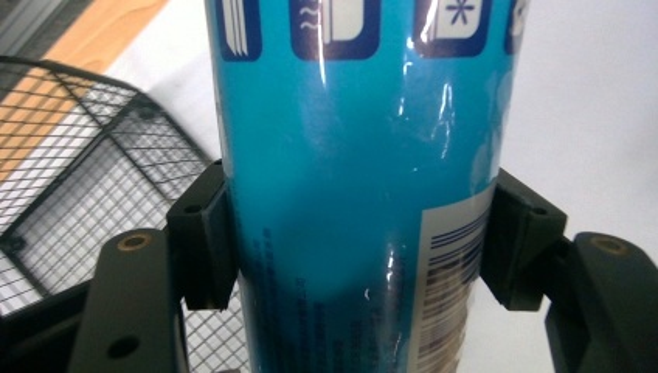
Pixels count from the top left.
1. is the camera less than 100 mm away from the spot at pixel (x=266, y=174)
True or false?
True
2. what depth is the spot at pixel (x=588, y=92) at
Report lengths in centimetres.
26.4 cm
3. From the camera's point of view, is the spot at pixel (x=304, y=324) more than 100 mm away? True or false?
False
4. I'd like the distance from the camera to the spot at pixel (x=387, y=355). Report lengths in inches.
2.9 in
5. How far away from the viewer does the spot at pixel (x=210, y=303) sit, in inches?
3.1 in
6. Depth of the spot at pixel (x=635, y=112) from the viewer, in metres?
0.264 m
